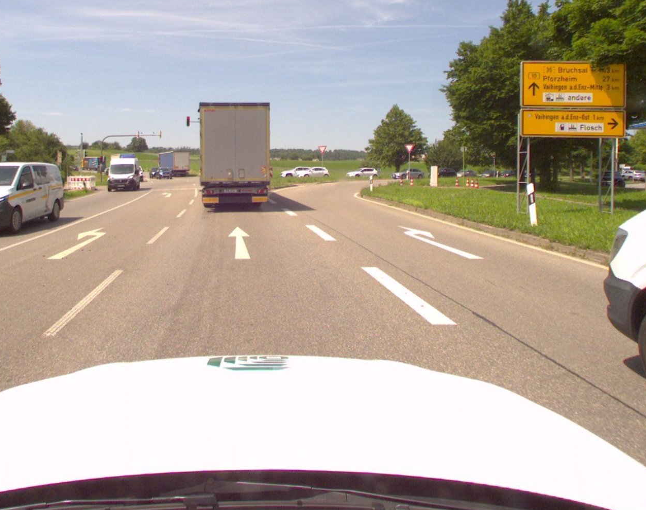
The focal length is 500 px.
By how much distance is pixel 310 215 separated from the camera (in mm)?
16794

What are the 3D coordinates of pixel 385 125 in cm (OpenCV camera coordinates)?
(922, -1944, 7601)

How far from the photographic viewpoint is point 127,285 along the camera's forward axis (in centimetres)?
650

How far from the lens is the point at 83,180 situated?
3597cm

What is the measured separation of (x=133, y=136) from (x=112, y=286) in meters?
55.1

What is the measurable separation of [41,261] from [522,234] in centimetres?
964

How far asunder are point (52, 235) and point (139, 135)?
49515 mm

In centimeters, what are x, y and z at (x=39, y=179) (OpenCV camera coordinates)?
(-818, -205, 1326)

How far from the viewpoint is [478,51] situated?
33465 mm

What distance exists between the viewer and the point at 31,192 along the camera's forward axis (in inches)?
495

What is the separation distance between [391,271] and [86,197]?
85.6 feet

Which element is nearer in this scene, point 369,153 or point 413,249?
point 413,249

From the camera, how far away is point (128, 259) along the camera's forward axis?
328 inches

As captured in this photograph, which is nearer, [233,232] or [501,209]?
[233,232]

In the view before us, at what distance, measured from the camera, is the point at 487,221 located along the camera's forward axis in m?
13.3

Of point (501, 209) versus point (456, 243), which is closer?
point (456, 243)

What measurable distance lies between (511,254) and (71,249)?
26.9 feet

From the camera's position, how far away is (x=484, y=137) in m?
34.8

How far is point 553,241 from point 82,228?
1102cm

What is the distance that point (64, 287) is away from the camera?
245 inches

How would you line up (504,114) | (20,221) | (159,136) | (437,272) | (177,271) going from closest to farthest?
(177,271), (437,272), (20,221), (504,114), (159,136)

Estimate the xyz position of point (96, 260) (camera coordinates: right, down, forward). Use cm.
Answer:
(-387, 13, 815)

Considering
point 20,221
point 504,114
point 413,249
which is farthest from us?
point 504,114
